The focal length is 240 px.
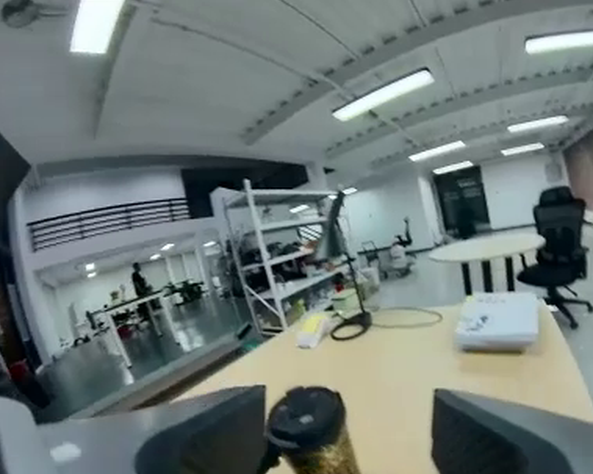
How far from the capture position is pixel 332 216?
78.6 centimetres

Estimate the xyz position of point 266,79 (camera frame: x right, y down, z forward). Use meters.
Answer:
(-0.347, -1.588, 2.276)

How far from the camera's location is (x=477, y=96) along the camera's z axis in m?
2.651

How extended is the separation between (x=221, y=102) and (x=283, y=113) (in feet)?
2.366

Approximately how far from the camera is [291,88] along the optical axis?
2506 millimetres

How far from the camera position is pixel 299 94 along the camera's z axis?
262.2 cm

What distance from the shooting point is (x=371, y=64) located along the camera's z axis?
2.018 metres

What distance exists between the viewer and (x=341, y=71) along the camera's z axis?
2.234m

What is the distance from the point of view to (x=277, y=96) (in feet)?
8.534

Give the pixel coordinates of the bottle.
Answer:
[312,457]

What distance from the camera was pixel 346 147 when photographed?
13.795 ft

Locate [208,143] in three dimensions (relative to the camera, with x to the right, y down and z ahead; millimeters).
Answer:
(-1134, -1204, 3033)
